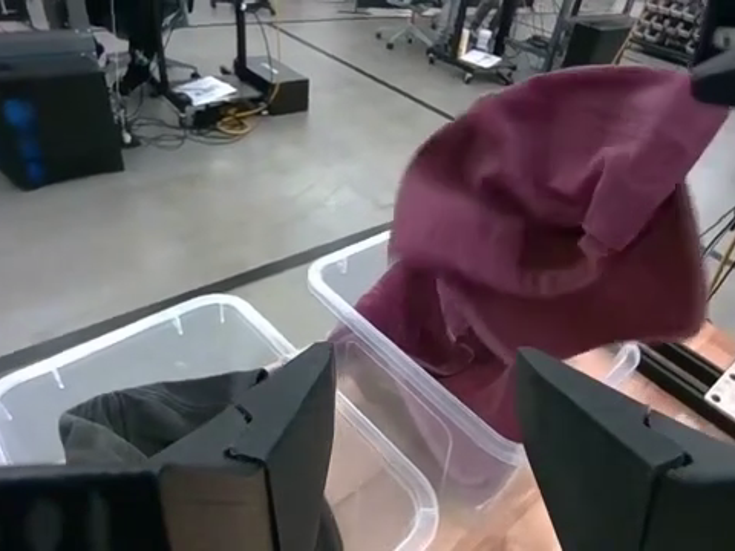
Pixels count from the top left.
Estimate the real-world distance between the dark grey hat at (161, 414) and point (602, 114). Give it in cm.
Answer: Approx. 36.4 cm
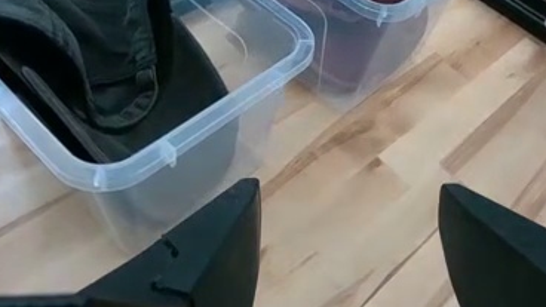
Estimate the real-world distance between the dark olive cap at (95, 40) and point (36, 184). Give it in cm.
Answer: Approx. 12.9 cm
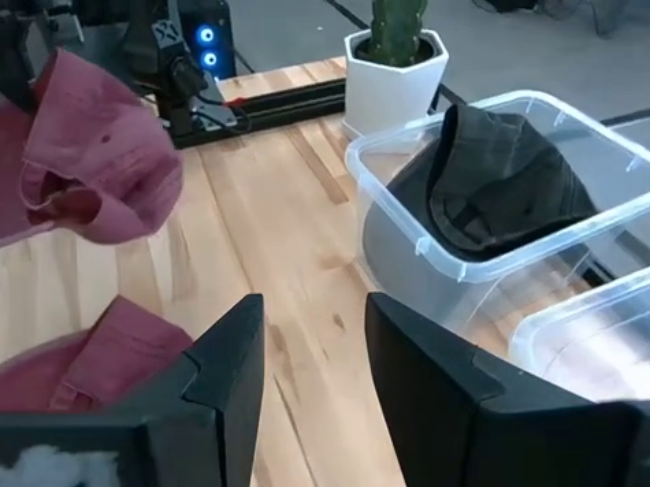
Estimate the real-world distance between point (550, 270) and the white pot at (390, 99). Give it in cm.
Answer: Approx. 29.0 cm
